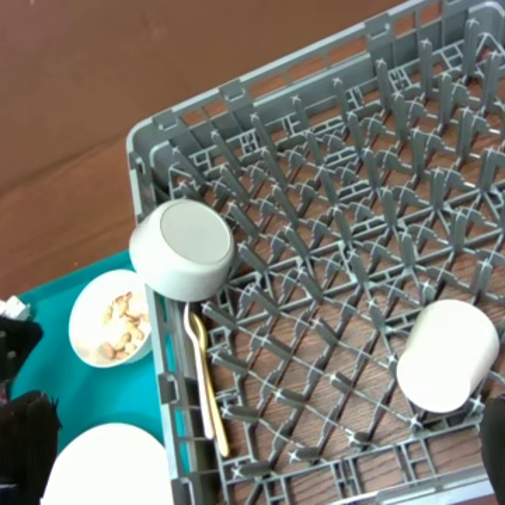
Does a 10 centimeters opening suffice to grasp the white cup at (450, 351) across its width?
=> yes
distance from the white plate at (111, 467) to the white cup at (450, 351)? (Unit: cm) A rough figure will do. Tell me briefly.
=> Close to 40 centimeters.
